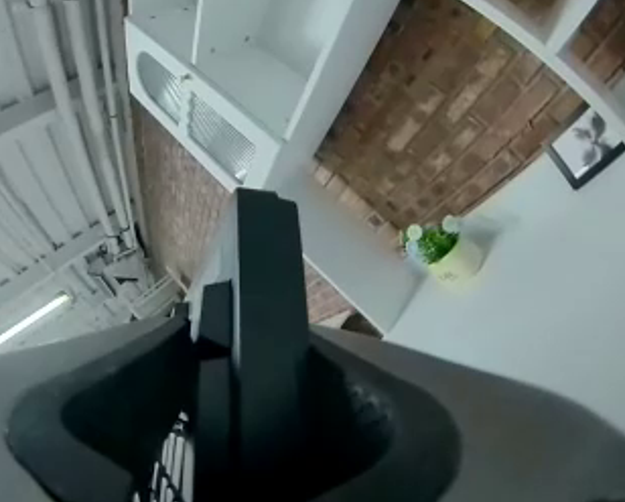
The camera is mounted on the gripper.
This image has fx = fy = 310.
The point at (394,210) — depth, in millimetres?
Around 979mm

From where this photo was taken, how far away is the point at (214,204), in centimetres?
Around 172.0cm

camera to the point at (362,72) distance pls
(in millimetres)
Around 719mm

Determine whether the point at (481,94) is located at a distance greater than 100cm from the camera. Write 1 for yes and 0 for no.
0

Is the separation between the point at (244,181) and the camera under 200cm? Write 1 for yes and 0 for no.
1

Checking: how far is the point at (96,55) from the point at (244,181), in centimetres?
Around 138.8cm

